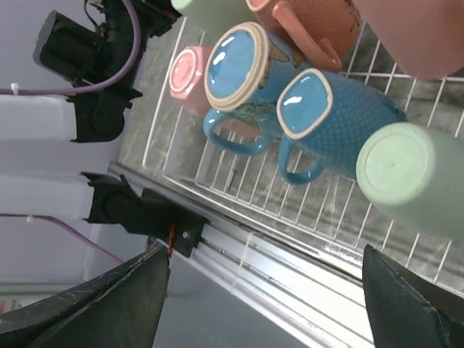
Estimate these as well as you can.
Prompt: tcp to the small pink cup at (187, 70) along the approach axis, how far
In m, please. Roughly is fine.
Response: 0.28 m

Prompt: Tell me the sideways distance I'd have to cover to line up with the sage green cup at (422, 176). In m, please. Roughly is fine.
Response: right 0.09 m

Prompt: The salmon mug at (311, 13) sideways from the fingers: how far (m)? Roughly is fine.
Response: right 0.04 m

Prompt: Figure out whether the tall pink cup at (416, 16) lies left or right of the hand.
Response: right

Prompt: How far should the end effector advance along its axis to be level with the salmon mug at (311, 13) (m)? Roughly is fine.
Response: 0.28 m

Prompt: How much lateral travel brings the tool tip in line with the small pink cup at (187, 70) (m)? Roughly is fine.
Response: left 0.09 m

